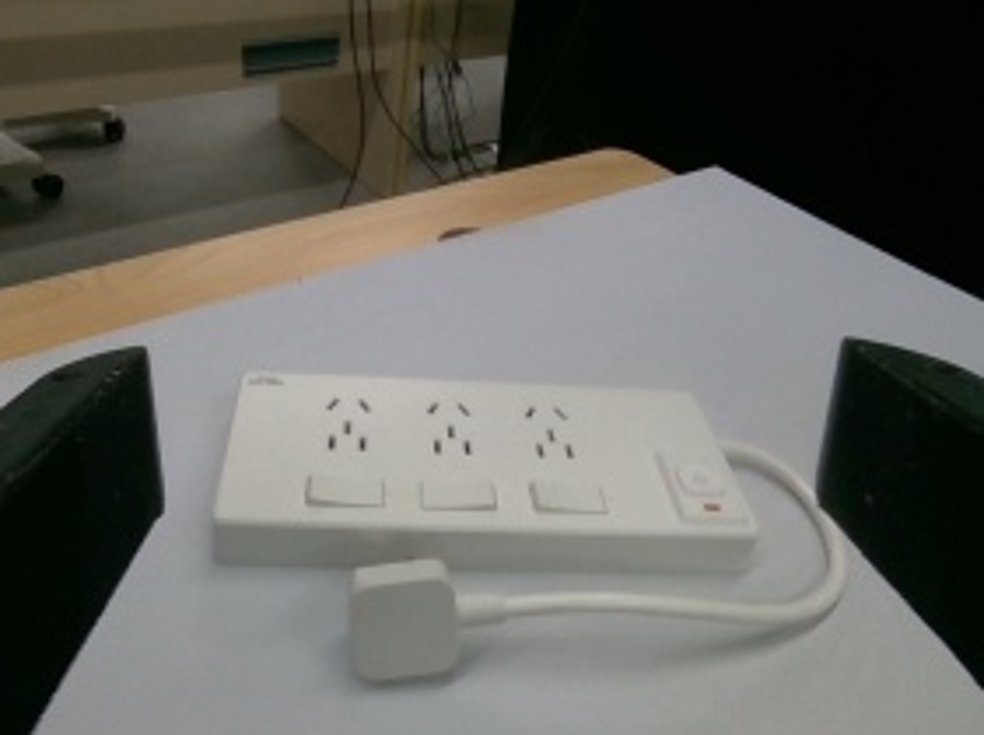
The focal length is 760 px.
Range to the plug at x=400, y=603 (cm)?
24.7 cm.
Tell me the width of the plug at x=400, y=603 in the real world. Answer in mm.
35 mm.
